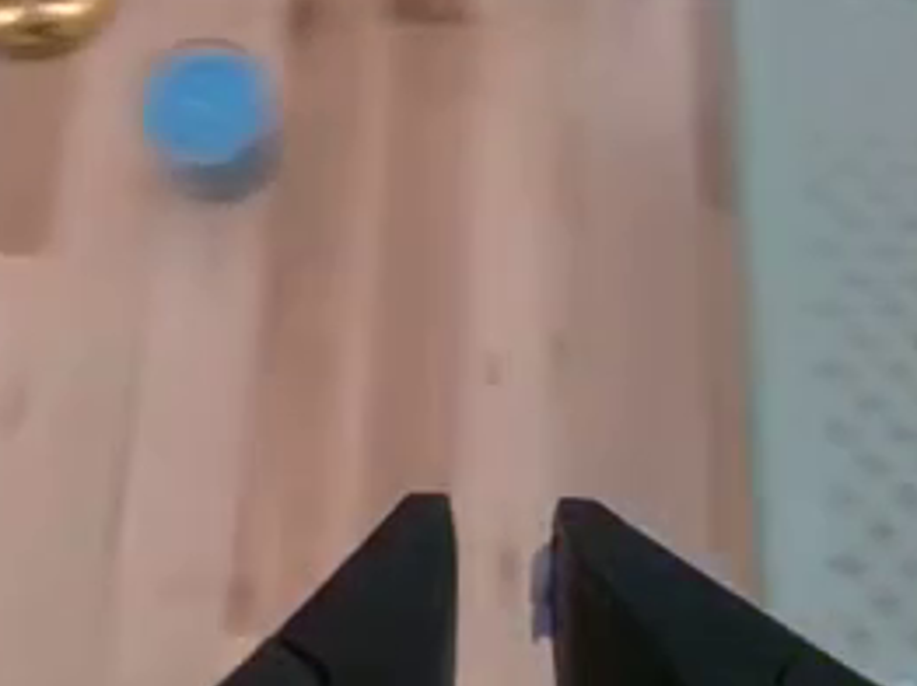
### Could you tell me whether the blue holder located at 204,106 would fit into a gap 5 in wide? (Y/N)
Y

### What depth does the camera see the blue holder located at 204,106 at, in inches?
17.3 in

